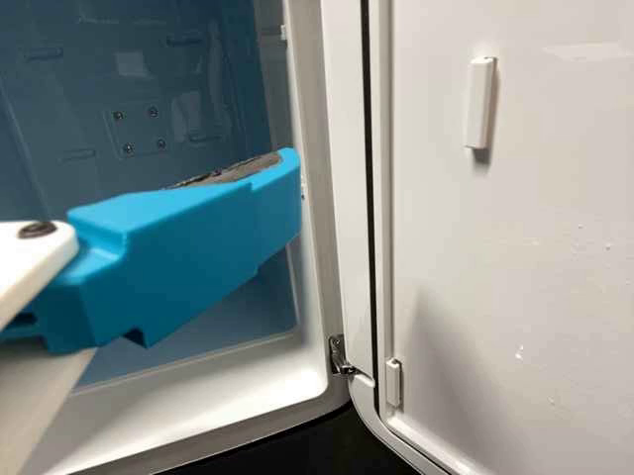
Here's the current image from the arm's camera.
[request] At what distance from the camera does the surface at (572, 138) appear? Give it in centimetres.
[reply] 15 centimetres.
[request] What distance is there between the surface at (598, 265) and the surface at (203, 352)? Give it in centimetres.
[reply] 31 centimetres.
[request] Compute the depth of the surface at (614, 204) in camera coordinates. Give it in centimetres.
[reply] 15 centimetres.
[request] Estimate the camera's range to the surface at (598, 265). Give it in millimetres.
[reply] 161 millimetres.
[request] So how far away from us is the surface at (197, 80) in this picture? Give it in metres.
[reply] 0.41 metres.
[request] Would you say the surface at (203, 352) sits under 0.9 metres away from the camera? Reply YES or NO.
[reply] YES.
